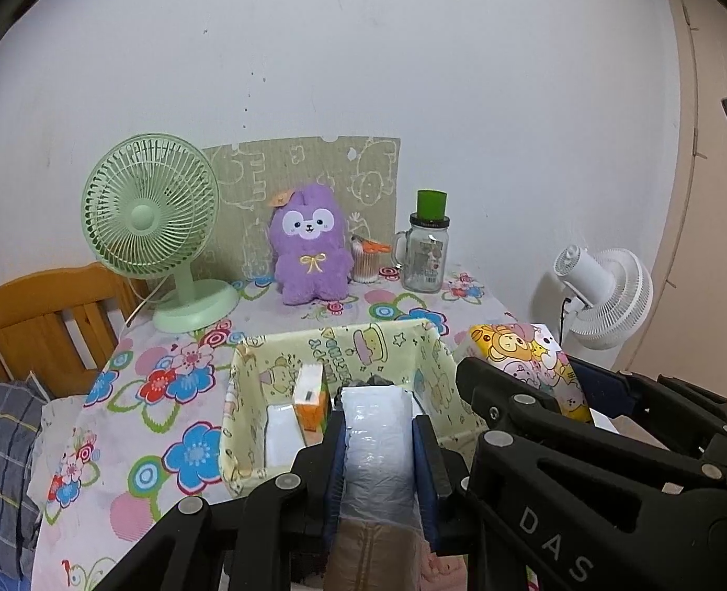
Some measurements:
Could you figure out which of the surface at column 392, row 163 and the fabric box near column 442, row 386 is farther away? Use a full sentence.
Of the surface at column 392, row 163 and the fabric box near column 442, row 386, the more distant from the viewpoint is the surface at column 392, row 163.

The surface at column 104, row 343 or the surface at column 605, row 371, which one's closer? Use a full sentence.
Weighing the surface at column 605, row 371 against the surface at column 104, row 343 for camera distance, the nearer is the surface at column 605, row 371.

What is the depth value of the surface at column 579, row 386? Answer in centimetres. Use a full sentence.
From the viewpoint of this photo, the surface at column 579, row 386 is 11.6 centimeters away.

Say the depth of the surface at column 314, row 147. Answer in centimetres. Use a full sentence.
From the viewpoint of this photo, the surface at column 314, row 147 is 57.4 centimeters away.

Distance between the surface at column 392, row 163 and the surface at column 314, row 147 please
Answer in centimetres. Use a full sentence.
The direct distance between the surface at column 392, row 163 and the surface at column 314, row 147 works out to 15.9 centimeters.

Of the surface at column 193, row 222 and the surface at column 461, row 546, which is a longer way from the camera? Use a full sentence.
Of the surface at column 193, row 222 and the surface at column 461, row 546, the one with the larger depth is the surface at column 193, row 222.

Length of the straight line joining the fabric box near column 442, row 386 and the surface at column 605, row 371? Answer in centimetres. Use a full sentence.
The estimated distance from the surface at column 605, row 371 to the fabric box near column 442, row 386 is 18.2 centimeters.

